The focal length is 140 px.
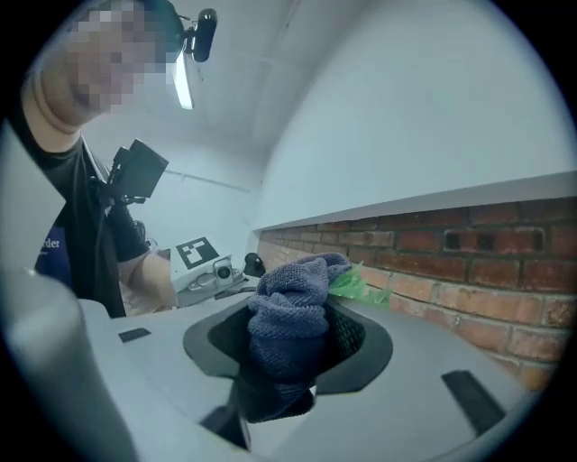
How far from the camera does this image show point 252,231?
7.950ft

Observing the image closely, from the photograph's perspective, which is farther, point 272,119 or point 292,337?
point 272,119

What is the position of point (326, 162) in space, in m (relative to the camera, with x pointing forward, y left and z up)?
(0.496, -0.159, 0.265)

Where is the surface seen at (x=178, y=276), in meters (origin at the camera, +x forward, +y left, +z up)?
(0.149, 0.145, -0.063)

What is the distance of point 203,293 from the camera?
0.169 metres

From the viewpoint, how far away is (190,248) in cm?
19.2

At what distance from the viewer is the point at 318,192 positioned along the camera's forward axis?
513 mm

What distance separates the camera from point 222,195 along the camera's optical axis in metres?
2.337

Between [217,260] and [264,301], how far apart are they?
0.142 m

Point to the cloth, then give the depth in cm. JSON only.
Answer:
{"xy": [288, 319], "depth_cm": 7.4}

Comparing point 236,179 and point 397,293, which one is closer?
point 397,293

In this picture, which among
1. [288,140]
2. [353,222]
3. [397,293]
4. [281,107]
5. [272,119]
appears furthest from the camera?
[272,119]

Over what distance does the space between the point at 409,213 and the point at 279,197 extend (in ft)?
3.014

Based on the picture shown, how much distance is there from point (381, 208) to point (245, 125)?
278.0cm

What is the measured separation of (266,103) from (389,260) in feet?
7.820

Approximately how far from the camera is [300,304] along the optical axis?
3.15 inches

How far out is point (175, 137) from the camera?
1.998m

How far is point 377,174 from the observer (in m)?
0.270
